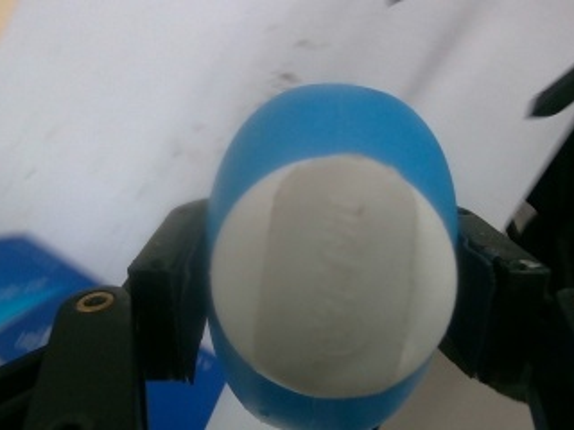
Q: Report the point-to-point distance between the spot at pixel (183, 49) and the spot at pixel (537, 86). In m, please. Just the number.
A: 0.320
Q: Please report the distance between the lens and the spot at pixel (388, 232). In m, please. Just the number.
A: 0.066
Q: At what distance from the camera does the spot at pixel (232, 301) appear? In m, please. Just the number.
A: 0.069
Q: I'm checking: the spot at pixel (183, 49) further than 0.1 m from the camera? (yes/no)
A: yes
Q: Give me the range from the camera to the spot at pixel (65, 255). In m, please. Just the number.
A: 0.376
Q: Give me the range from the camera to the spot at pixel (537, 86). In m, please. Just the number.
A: 0.347
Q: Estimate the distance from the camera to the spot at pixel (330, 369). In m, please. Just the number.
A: 0.069
